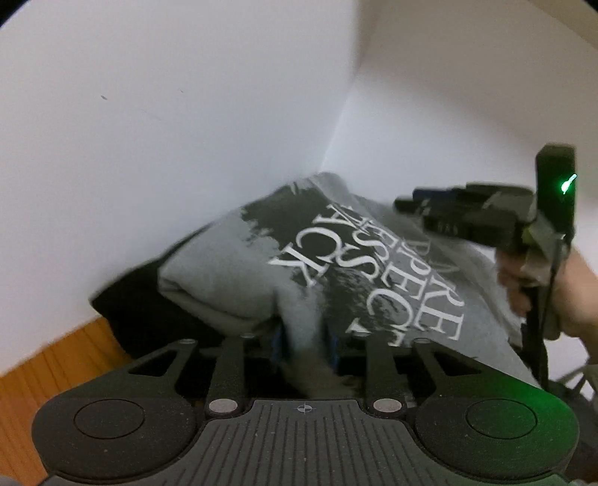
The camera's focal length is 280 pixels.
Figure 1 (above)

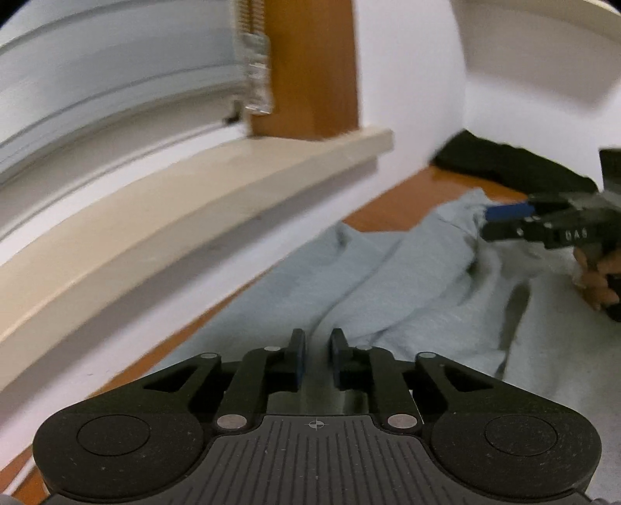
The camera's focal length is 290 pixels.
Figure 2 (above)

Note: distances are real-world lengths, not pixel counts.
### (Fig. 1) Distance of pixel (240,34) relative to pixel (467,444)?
24.8 centimetres.

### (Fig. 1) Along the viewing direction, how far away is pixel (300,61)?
22.4 centimetres.

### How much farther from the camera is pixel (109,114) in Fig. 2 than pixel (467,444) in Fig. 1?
12.1 centimetres.

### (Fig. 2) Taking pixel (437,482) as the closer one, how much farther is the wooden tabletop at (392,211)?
33.3 centimetres.

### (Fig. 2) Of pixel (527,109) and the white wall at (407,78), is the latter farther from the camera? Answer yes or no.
No.

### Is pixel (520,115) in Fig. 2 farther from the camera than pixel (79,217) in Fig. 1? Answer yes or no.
Yes.

